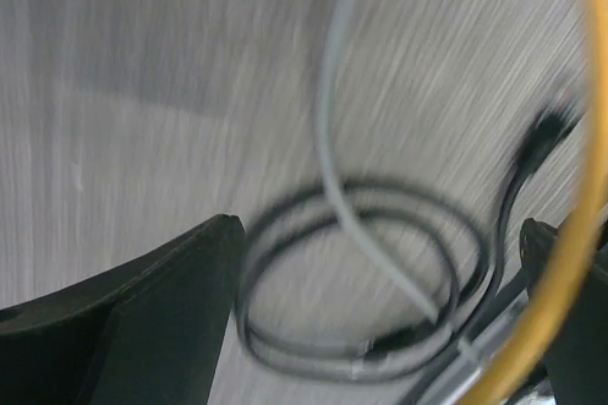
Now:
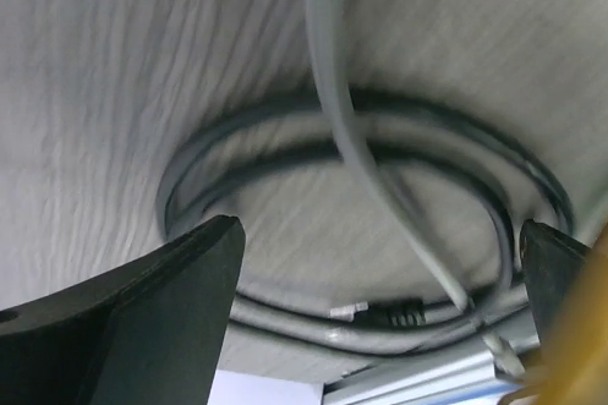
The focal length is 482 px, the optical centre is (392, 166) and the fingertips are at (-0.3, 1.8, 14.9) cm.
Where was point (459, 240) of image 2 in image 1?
[420, 270]
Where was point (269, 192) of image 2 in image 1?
[298, 258]
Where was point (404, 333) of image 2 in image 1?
[402, 352]
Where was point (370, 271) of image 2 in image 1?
[369, 309]
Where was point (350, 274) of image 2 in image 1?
[357, 315]
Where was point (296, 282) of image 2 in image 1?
[321, 329]
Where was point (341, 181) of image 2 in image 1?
[341, 241]
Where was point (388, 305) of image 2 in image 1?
[387, 335]
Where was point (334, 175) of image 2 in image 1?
[336, 237]
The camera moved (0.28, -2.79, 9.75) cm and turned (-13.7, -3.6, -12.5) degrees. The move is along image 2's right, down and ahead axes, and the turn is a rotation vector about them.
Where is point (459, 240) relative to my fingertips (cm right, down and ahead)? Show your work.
In image 1: (420, 270)
Lens distortion: small
With the camera's turn undone = (420, 270) rotated by (13.7, 3.6, 12.5) degrees = (439, 161)
Disparity in y = 161 − 240 = -79 px
Pixels from centre = 161 − 166 = -5 px
Depth = (focal length × move down − pixels from centre × move ahead) ÷ disparity = (482 × (-2.79) − (-5) × 9.75) ÷ (-79) = (-1344.78 − (-48.75)) ÷ (-79) = -1296.03 ÷ (-79) = 16.4 cm
Right of the camera = (x − centre x) × depth ÷ focal length = (459 − 392) × 16.4 ÷ 482 = 2.3 cm
Down from the camera = (y − centre y) × depth ÷ focal length = (240 − 166) × 16.4 ÷ 482 = 2.5 cm
From the fingertips = (right, down, depth) − fingertips = (2.3, 2.5, 16.4) − (-0.3, 1.8, 14.9) = (2.6, 0.7, 1.5) cm
Would closing now pinch that exact spot? maybe
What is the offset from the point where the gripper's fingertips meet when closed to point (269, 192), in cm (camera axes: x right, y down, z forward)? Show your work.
In image 1: (298, 258)
Lens distortion: small
With the camera's turn undone = (298, 258) rotated by (13.7, 3.6, 12.5) degrees = (325, 123)
Disparity in y = 123 − 192 = -69 px
Pixels from centre = 123 − 166 = -43 px
Depth = (focal length × move down − pixels from centre × move ahead) ÷ disparity = (482 × (-2.79) − (-43) × 9.75) ÷ (-69) = (-1344.78 − (-419.25)) ÷ (-69) = -925.53 ÷ (-69) = 13.4 cm
Right of the camera = (x − centre x) × depth ÷ focal length = (269 − 392) × 13.4 ÷ 482 = -3.4 cm
Down from the camera = (y − centre y) × depth ÷ focal length = (192 − 166) × 13.4 ÷ 482 = 0.7 cm
From the fingertips = (right, down, depth) − fingertips = (-3.4, 0.7, 13.4) − (-0.3, 1.8, 14.9) = (-3.1, -1.1, -1.5) cm
Would closing now pinch that exact spot? no
